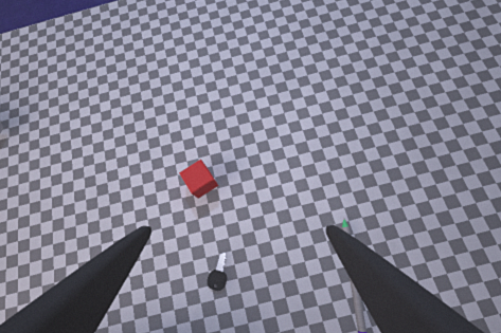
How much should the hand move up or down, in its own frame, to line up with the pen seen at x=357, y=303? Answer: 11.7 centimetres down
How far would the fingers have to move in a straight line to touch the cube seen at x=198, y=179? Answer: around 13.5 centimetres
Sideways, where's the pen seen at x=357, y=303 compared to the fingertips? Answer: 11.2 centimetres to the right
